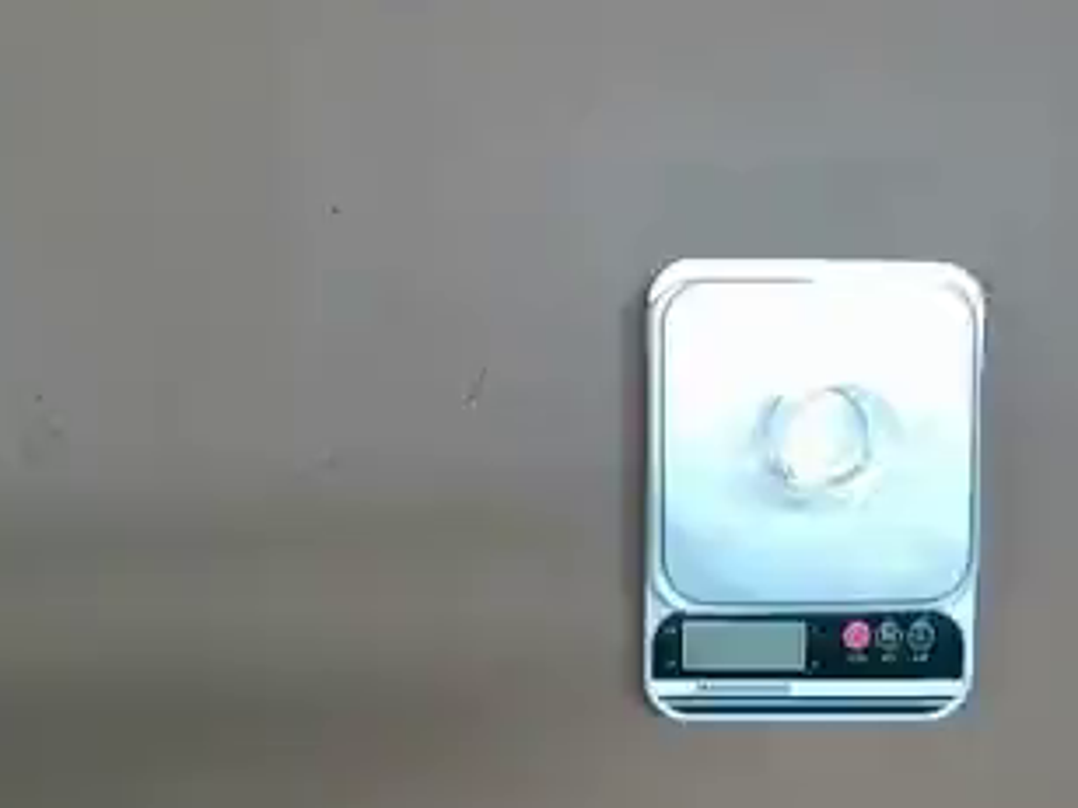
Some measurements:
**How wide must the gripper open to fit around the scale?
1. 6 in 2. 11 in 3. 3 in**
1.

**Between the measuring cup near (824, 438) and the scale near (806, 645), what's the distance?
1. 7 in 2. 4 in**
2.

